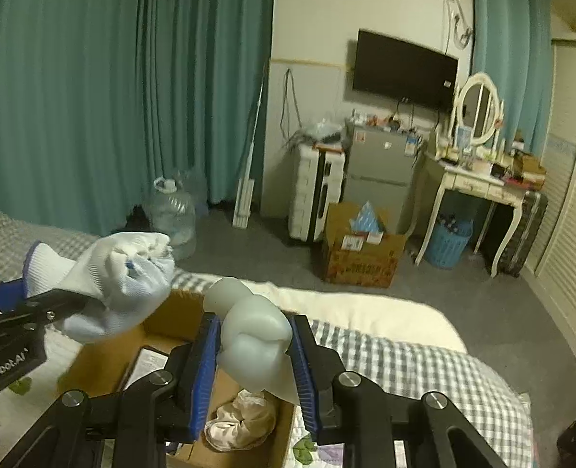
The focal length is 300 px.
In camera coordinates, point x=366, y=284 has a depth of 1598 millimeters.
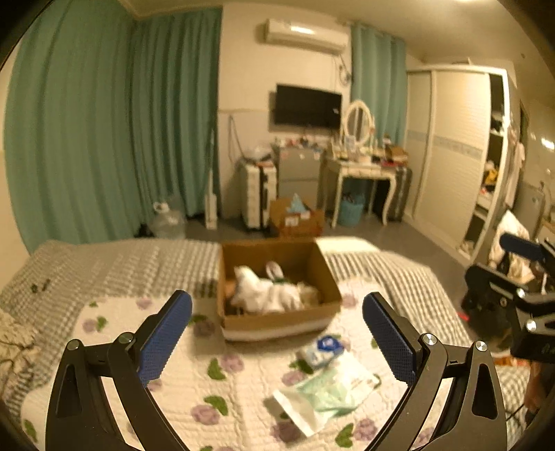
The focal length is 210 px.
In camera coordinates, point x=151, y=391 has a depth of 243 millimeters.
